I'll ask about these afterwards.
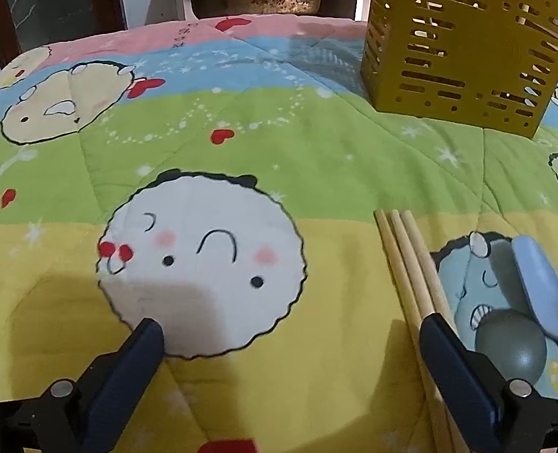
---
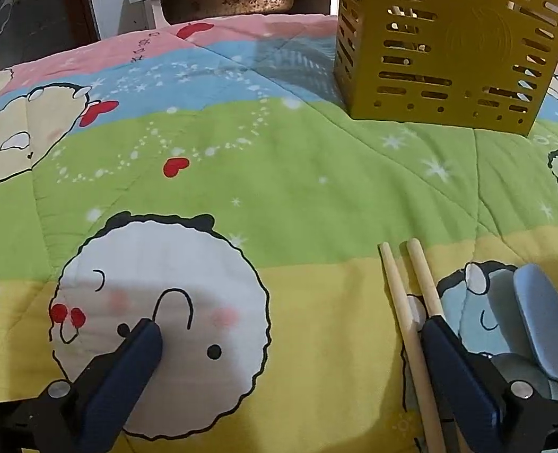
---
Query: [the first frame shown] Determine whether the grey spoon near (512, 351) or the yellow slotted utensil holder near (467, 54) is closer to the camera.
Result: grey spoon
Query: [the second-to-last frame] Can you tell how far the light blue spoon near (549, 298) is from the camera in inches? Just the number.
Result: 4.4
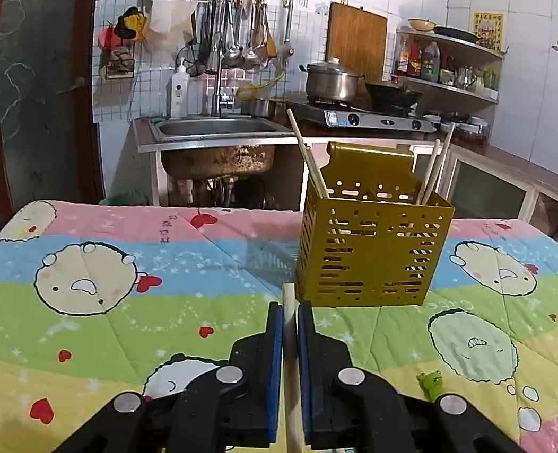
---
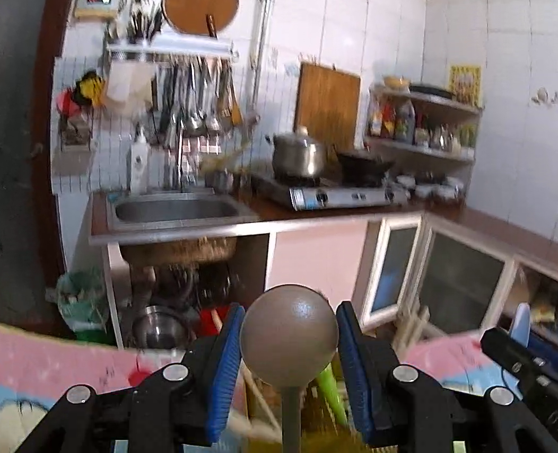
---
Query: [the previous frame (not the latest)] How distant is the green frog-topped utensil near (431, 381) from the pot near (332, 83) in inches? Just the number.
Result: 52.7
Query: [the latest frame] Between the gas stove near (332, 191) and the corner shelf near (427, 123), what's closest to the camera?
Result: gas stove
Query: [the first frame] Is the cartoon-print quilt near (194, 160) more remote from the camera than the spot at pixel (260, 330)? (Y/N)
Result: Y
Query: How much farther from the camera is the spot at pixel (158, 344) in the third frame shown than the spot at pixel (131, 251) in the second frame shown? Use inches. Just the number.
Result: 5.8
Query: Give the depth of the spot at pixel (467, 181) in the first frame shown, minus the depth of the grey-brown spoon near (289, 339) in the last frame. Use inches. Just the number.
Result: 2.6
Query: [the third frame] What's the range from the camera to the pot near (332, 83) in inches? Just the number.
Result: 52.7
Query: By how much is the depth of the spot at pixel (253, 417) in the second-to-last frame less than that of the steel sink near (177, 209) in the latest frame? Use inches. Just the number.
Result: 44.0
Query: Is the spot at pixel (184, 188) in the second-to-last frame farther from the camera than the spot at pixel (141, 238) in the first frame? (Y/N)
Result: Y
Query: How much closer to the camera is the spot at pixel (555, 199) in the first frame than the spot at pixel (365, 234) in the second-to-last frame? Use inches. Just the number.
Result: 6.3
